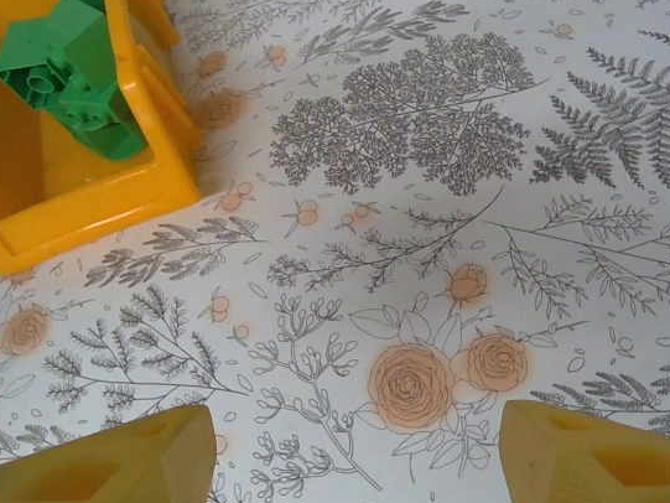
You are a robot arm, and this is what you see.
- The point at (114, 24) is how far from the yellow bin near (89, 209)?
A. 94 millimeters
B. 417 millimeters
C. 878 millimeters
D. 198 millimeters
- A. 94 millimeters
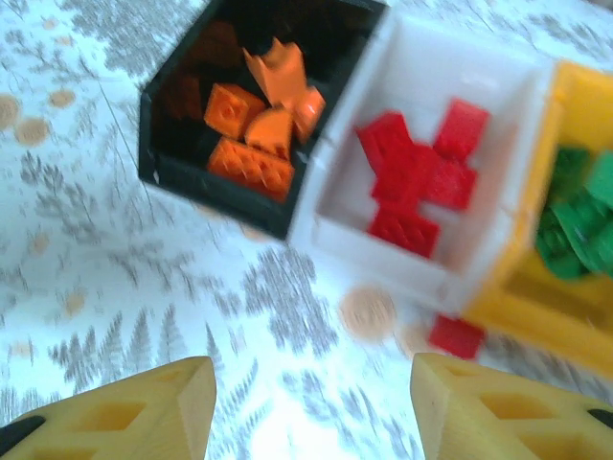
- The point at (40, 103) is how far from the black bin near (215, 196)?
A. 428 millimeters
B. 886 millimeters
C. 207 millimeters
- C. 207 millimeters
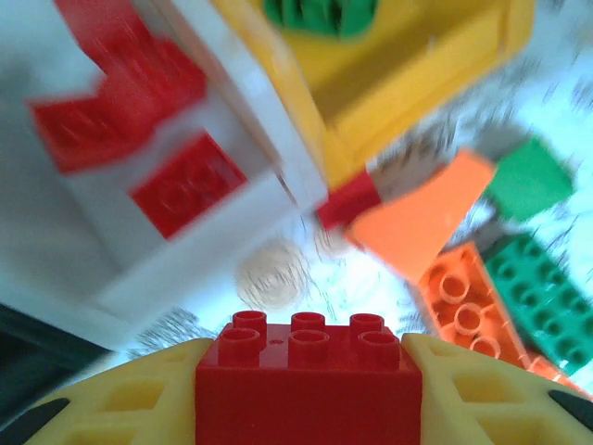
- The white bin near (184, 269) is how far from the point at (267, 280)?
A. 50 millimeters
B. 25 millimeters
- A. 50 millimeters
